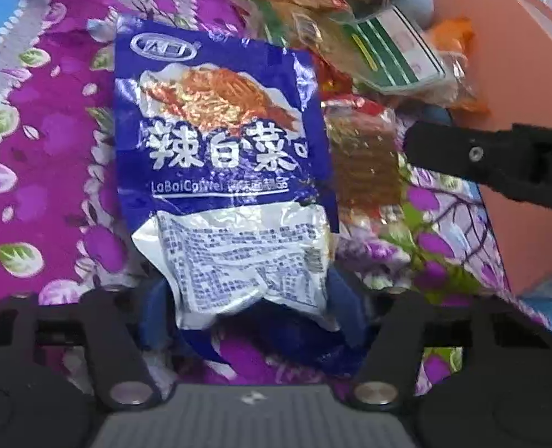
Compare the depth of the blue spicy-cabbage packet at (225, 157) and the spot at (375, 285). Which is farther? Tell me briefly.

Probably the spot at (375, 285).

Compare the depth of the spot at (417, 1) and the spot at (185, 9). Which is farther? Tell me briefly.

Probably the spot at (417, 1).

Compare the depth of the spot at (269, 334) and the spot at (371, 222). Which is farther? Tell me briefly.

Probably the spot at (371, 222).

